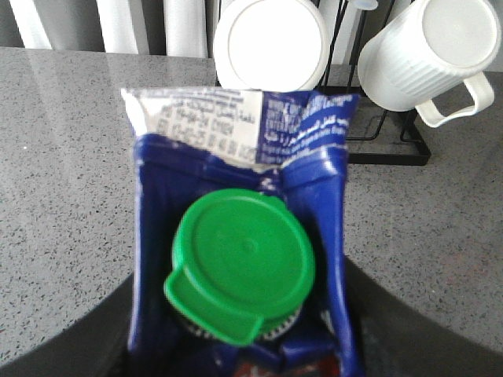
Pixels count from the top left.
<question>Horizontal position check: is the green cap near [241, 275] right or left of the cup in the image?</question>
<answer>left</answer>
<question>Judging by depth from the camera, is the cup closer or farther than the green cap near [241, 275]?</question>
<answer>farther</answer>
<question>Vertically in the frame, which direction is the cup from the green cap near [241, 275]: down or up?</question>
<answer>up</answer>
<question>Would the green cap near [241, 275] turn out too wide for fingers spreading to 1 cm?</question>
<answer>yes</answer>
